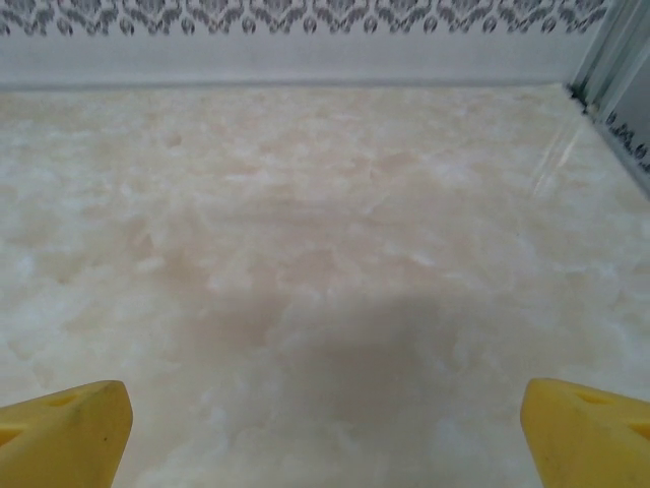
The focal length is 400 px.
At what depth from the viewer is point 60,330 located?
0.224 meters

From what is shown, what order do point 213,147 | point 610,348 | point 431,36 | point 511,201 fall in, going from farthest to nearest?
point 431,36
point 213,147
point 511,201
point 610,348

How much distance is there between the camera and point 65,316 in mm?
230

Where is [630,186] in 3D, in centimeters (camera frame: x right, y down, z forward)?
(23.9, -4.8, 31.0)

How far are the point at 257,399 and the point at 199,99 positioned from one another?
11.46 inches

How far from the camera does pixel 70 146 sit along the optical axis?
0.331 meters

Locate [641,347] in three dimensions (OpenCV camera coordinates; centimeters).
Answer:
(17.8, 5.6, 22.2)

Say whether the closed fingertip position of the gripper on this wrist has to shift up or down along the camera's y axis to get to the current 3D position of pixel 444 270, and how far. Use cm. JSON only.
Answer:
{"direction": "up", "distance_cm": 2.1}

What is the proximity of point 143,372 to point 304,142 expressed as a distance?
0.701 ft

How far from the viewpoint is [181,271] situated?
250 millimetres

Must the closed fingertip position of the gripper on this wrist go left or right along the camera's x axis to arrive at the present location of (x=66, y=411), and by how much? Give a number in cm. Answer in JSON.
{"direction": "left", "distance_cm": 4.9}

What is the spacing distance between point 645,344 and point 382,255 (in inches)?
6.18

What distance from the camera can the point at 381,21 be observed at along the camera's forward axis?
37.9cm

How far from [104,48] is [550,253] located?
0.436 m

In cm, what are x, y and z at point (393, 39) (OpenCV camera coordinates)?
(6.7, -20.6, 39.1)

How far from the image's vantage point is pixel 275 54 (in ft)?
1.303

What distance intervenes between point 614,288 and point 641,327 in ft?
0.091

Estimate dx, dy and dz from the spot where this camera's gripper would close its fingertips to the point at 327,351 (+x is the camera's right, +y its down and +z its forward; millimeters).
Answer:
(1, 21, 126)

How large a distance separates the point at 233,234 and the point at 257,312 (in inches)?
2.51

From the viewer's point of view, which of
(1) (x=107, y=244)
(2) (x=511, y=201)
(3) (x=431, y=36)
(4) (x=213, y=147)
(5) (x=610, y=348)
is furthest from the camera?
(3) (x=431, y=36)

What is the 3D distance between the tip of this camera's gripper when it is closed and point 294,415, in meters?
0.116

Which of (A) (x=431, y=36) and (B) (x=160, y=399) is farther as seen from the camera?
(A) (x=431, y=36)

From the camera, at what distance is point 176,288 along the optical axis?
0.243 meters

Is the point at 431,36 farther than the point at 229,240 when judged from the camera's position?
Yes

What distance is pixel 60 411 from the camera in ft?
0.241

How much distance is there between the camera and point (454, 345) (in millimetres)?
223

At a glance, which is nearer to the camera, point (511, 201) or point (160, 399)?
point (160, 399)
